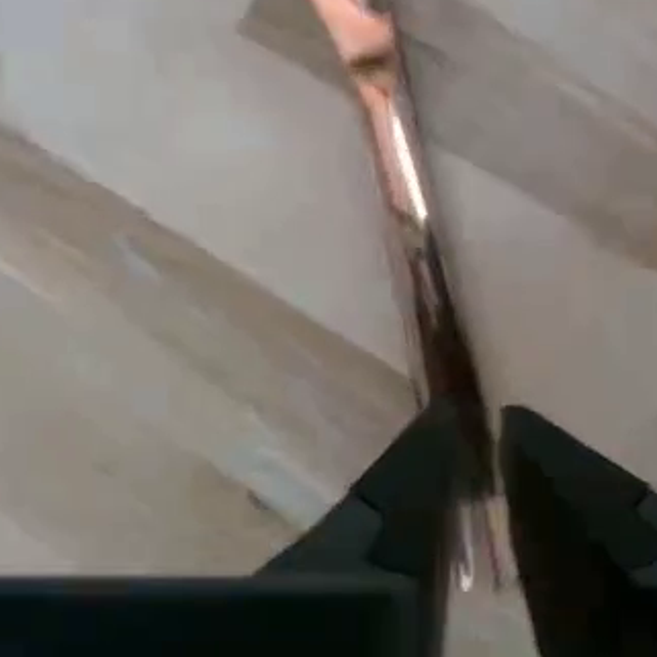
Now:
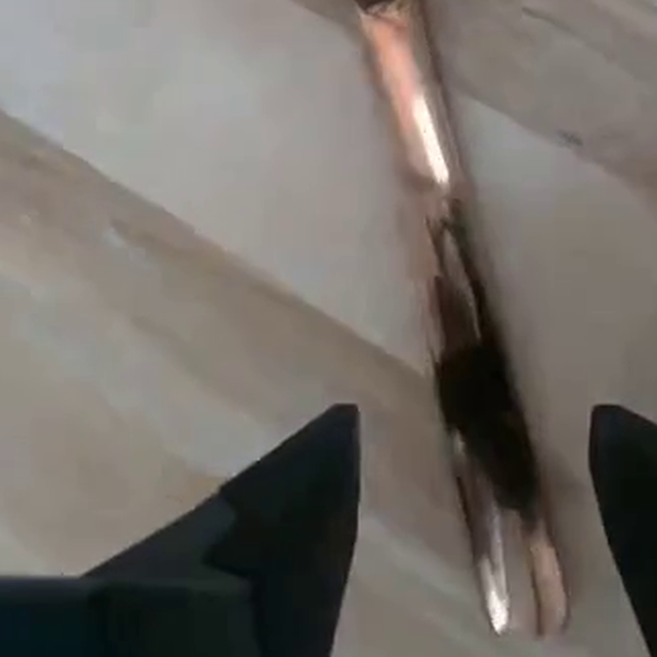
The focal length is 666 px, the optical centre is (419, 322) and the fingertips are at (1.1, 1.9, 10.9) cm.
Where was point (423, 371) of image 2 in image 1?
[404, 372]
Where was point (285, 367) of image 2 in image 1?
[281, 369]
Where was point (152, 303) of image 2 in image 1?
[164, 315]
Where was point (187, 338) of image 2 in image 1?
[192, 344]
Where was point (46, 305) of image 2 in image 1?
[63, 316]
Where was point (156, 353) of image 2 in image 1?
[164, 357]
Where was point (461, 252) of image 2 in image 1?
[434, 276]
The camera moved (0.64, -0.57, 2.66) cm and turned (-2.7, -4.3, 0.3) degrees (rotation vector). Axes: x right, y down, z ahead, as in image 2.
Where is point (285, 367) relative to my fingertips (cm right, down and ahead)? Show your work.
In image 1: (281, 369)
Lens distortion: small
Without the rotation = (281, 369) rotated by (2.7, 4.3, -0.3) degrees = (333, 338)
Parallax in x = 333 - 285 = 48 px
Pixels from centre = 333 - 419 = -86 px
Depth = (focal length * move right - pixels from centre * move ahead) / parallax = (666 * 0.64 - (-86) * 2.66) / 48 = (426.24 - (-228.76)) / 48 = 655 / 48 = 13.6 cm
Right of the camera = (x - centre x) * depth / focal length = (285 - 419) * 13.6 / 666 = -2.7 cm
Down from the camera = (y - centre y) * depth / focal length = (367 - 322) * 13.6 / 666 = 0.9 cm
From the fingertips = (right, down, depth) - fingertips = (-2.7, 0.9, 13.6) - (1.1, 1.9, 10.9) = (-3.8, -1.0, 2.7) cm
Between the fingers? no
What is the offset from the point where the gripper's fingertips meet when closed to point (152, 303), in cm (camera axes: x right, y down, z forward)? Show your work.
In image 1: (164, 315)
Lens distortion: small
Without the rotation = (164, 315) rotated by (2.7, 4.3, -0.3) degrees = (219, 285)
Parallax in x = 219 - 152 = 67 px
Pixels from centre = 219 - 419 = -200 px
Depth = (focal length * move right - pixels from centre * move ahead) / parallax = (666 * 0.64 - (-200) * 2.66) / 67 = (426.24 - (-532)) / 67 = 958.24 / 67 = 14.3 cm
Right of the camera = (x - centre x) * depth / focal length = (152 - 419) * 14.3 / 666 = -5.7 cm
Down from the camera = (y - centre y) * depth / focal length = (303 - 322) * 14.3 / 666 = -0.4 cm
From the fingertips = (right, down, depth) - fingertips = (-5.7, -0.4, 14.3) - (1.1, 1.9, 10.9) = (-6.8, -2.3, 3.4) cm
Between the fingers? no
